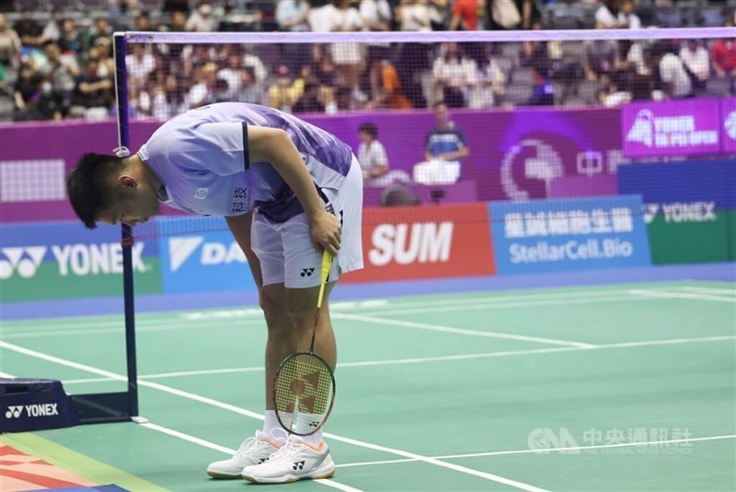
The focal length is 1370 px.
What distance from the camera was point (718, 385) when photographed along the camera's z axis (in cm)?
908

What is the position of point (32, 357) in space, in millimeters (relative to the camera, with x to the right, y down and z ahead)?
(-2710, 896, 11039)

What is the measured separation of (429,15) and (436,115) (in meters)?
6.63

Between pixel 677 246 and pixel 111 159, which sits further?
pixel 677 246

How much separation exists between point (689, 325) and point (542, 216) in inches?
170

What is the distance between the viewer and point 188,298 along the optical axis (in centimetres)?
1523

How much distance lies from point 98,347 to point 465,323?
3.41m

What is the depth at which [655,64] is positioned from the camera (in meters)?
17.9

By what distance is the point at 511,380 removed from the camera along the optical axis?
376 inches

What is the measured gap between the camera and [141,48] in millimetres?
15531

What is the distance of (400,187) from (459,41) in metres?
6.60

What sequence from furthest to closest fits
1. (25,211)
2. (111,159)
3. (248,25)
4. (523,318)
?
1. (248,25)
2. (25,211)
3. (523,318)
4. (111,159)

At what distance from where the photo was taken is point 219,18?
21.4m

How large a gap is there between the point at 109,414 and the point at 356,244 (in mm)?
2506

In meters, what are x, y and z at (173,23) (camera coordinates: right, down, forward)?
(-2.93, -3.34, 20.56)

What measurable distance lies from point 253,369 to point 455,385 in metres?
1.73

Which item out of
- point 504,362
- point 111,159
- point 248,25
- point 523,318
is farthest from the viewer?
point 248,25

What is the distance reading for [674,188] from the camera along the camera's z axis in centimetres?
1702

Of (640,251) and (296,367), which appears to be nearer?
(296,367)

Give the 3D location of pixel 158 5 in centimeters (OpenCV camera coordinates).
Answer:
(-345, -395, 2252)

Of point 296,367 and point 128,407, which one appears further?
point 128,407

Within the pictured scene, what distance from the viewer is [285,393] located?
20.3ft

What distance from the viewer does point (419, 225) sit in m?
16.1
